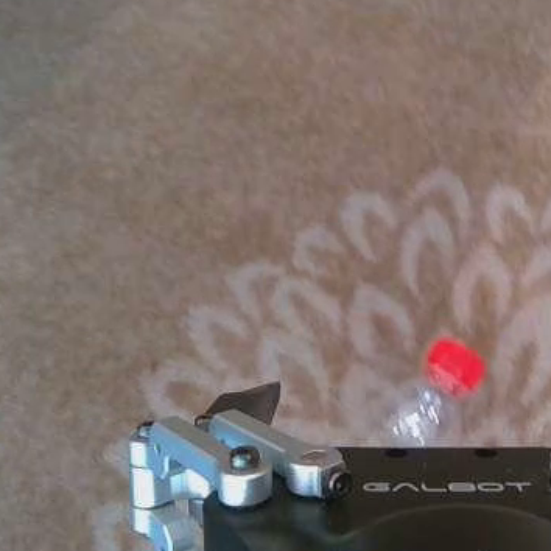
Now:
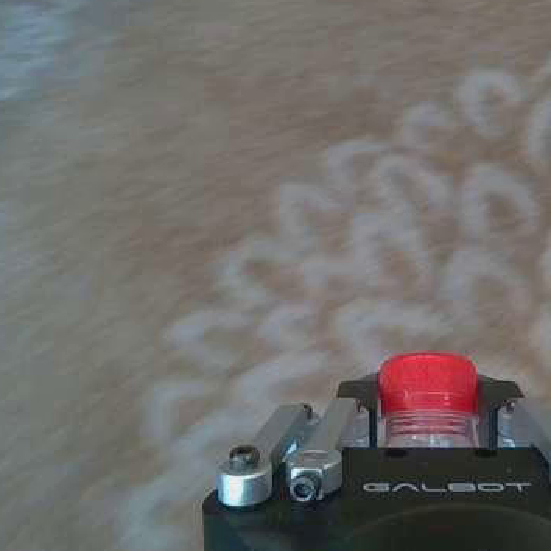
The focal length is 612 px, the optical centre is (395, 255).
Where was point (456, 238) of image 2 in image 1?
[348, 358]
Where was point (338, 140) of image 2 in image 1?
[241, 263]
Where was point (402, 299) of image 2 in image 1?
[307, 416]
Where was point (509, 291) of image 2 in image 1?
[394, 404]
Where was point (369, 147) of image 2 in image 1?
[269, 269]
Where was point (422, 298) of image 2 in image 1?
[324, 413]
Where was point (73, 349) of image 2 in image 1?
[16, 480]
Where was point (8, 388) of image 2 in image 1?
out of view
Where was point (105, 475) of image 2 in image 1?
out of view
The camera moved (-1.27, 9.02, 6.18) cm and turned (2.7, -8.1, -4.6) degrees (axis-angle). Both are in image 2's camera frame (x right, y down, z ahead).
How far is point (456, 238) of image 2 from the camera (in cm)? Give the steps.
Match in image 1: (348, 358)
Lens distortion: small
With the camera's turn undone = (348, 358) rotated by (-2.7, 8.1, 4.6) degrees = (425, 387)
Shift in y = 387 - 238 = 149 px
Pixels from centre = 387 - 255 = 132 px
Depth = (focal length · move down - pixels from centre · move ahead) / shift = (612 · 9.02 - 132 · 6.18) / 149 = (5520.24 - 815.76) / 149 = 4704.48 / 149 = 31.6 cm
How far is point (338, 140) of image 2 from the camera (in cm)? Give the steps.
Match in image 1: (241, 263)
Lens distortion: small
With the camera's turn undone = (241, 263) rotated by (-2.7, 8.1, 4.6) degrees = (329, 283)
Shift in y = 283 - 140 = 143 px
Pixels from centre = 283 - 255 = 28 px
Depth = (focal length · move down - pixels from centre · move ahead) / shift = (612 · 9.02 - 28 · 6.18) / 143 = (5520.24 - 173.04) / 143 = 5347.2 / 143 = 37.4 cm
